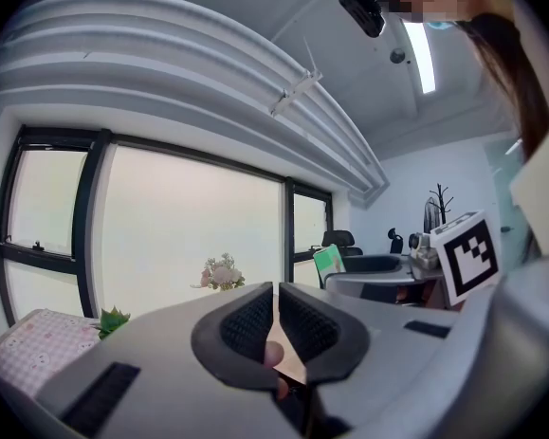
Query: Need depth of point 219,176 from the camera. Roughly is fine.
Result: roughly 46 inches
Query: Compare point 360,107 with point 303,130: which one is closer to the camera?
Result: point 303,130
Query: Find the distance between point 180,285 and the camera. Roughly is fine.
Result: roughly 36 inches
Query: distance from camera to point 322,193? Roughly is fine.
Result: roughly 79 inches
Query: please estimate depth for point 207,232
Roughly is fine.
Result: roughly 42 inches
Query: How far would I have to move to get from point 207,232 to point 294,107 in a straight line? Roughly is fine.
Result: roughly 45 inches
